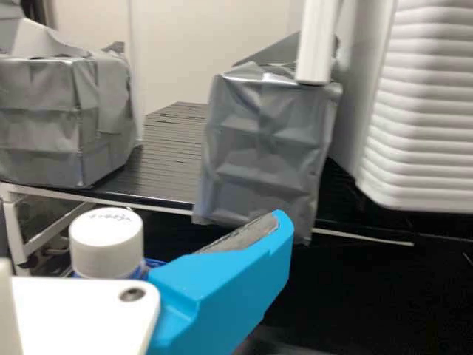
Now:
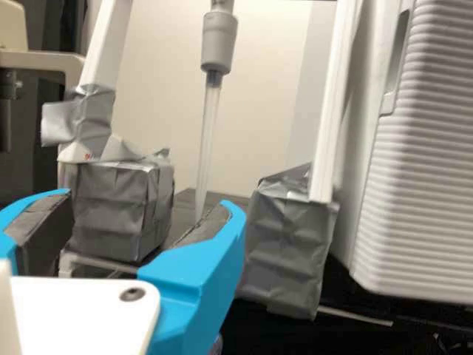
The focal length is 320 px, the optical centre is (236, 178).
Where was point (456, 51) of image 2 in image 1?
out of view
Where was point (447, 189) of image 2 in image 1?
out of view
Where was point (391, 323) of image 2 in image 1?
[411, 243]
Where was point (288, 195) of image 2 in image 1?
[265, 78]
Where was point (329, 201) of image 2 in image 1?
[326, 80]
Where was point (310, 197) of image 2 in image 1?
[297, 77]
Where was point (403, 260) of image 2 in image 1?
[436, 160]
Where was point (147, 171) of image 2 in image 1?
[70, 63]
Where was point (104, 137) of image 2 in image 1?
[11, 21]
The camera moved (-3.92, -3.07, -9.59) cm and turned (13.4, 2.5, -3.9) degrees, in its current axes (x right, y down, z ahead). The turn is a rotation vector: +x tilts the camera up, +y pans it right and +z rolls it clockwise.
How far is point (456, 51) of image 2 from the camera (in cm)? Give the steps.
Match in image 1: out of view, so can't triangulate
Depth ≈ 26.9 cm
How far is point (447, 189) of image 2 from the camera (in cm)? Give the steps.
Match in image 1: out of view, so can't triangulate
Depth ≈ 28.2 cm
